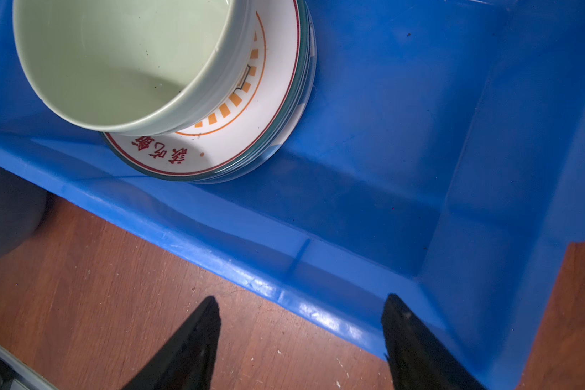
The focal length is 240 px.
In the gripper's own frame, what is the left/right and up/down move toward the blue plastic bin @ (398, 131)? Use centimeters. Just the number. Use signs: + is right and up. +8.4, +2.6
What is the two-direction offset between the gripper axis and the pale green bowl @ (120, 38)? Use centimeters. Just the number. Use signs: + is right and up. -14.2, +9.1
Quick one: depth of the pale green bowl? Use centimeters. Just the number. 19.3
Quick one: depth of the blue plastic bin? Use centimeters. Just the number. 19.9
